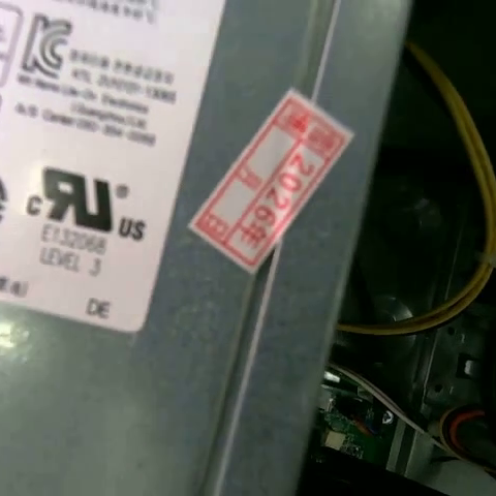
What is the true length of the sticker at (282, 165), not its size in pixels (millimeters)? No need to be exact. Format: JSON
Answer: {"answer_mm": 15}
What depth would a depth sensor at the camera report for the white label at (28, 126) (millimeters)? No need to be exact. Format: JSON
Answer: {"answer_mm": 35}
